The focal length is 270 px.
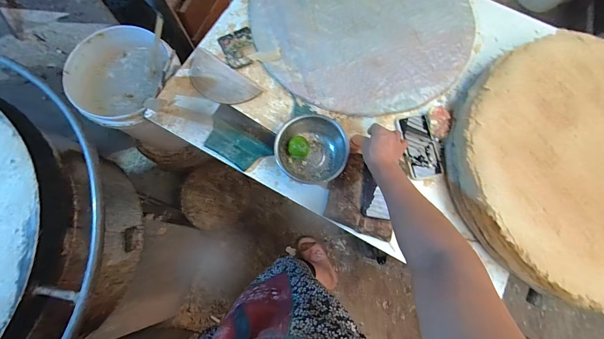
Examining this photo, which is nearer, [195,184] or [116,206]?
[116,206]

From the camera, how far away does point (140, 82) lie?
0.81 m

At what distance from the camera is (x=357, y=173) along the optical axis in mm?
661

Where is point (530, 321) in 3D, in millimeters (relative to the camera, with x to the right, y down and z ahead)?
(1024, 683, 1226)

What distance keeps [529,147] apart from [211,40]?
2.706 ft

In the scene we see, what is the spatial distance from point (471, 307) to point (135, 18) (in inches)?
51.78

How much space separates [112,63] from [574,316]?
81.02 inches

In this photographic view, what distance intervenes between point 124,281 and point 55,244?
0.967 ft

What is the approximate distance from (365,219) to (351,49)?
450 mm

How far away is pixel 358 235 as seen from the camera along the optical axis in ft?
2.06

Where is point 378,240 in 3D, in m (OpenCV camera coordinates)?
(0.171, 0.158, 0.612)

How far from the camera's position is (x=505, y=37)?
76.9 cm

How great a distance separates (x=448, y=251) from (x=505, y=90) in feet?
1.64

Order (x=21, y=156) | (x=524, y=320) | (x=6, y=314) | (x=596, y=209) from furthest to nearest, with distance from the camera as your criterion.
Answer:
(x=524, y=320), (x=596, y=209), (x=21, y=156), (x=6, y=314)

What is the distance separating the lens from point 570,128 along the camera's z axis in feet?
2.05

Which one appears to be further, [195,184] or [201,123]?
[195,184]

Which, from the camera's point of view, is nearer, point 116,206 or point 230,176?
point 116,206

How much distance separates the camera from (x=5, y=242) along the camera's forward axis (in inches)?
17.84

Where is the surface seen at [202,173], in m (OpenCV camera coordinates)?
(-0.410, 0.016, 1.125)

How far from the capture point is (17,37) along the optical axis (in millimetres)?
776

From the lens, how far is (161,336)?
3.547 feet

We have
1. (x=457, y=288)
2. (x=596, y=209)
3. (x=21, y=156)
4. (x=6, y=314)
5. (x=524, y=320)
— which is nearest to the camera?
(x=457, y=288)

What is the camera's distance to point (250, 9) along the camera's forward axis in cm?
77.8
